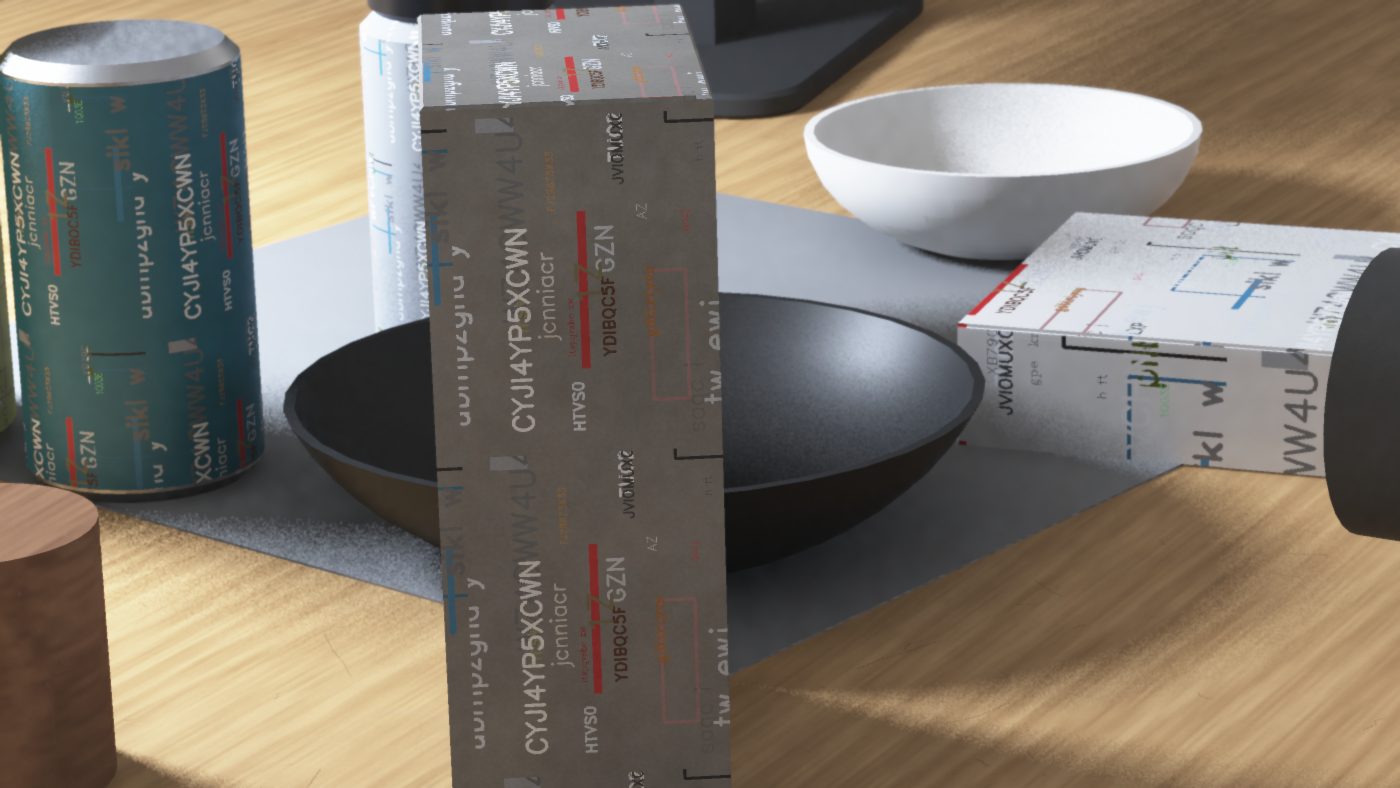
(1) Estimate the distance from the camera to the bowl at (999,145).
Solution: About 1376 mm.
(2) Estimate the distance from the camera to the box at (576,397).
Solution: About 834 mm.
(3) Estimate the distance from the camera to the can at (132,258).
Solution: About 1065 mm.
